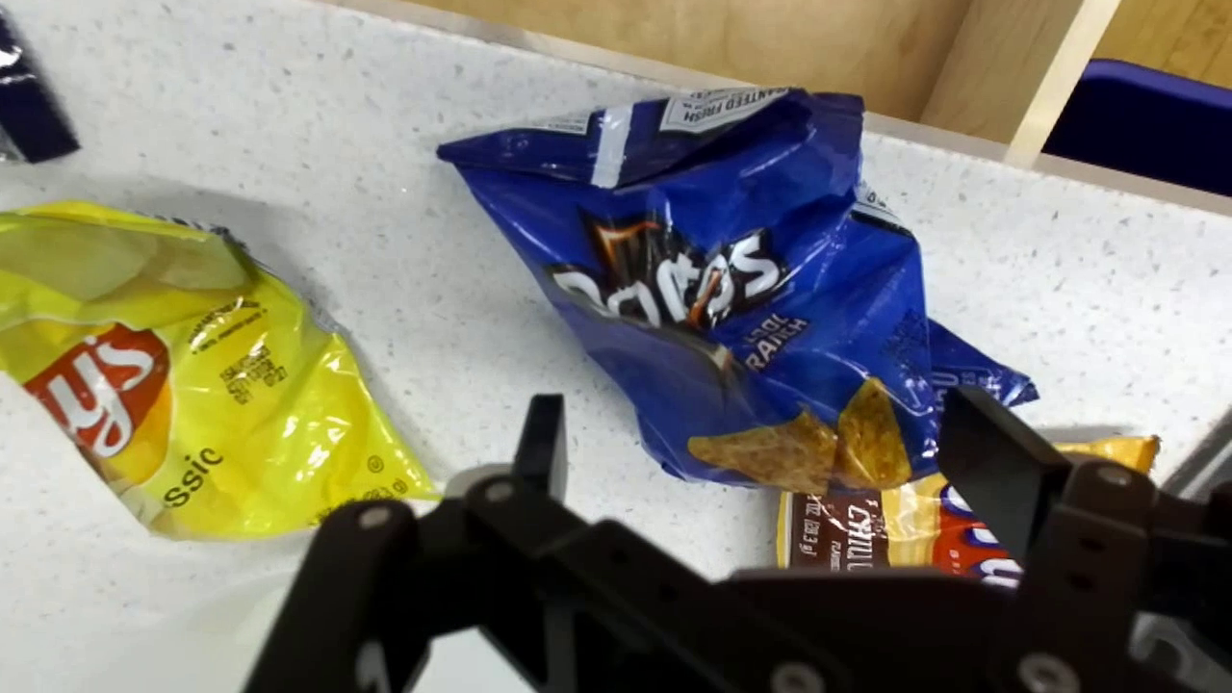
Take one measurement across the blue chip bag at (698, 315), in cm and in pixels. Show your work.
True span ≈ 11.3 cm
Opposite edges: (660, 99), (728, 482)
Apparent span = sqrt((728 - 660)^2 + (482 - 99)^2) = 389 px
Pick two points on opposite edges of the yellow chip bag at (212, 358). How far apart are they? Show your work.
True span ≈ 7.7 cm
Opposite edges: (94, 468), (288, 288)
Apparent span = sqrt((288 - 94)^2 + (468 - 288)^2) = 265 px
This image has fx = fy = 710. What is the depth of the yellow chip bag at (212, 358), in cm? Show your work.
Depth = focal length * true span / apparent span = 710 * 7.7 / 265 = 20.6 cm
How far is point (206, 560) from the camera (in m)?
0.31
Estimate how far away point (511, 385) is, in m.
0.26
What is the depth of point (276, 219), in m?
0.23
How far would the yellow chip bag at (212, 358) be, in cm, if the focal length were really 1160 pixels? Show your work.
Depth = focal length * true span / apparent span = 1160 * 7.7 / 265 = 33.7 cm
